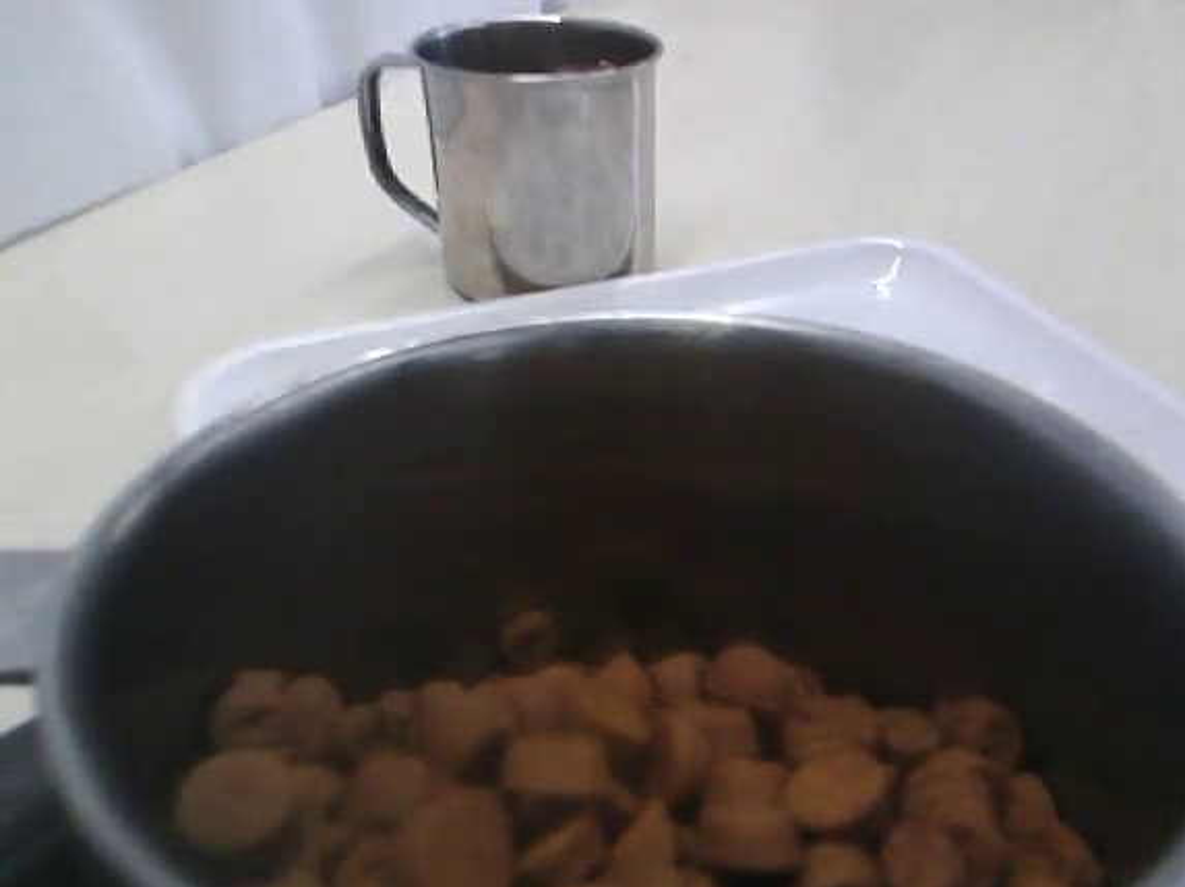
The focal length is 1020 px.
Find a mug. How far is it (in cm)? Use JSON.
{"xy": [540, 102], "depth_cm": 30.9}
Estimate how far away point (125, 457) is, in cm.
28.7
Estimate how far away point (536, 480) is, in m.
0.123
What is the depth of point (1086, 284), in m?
0.372
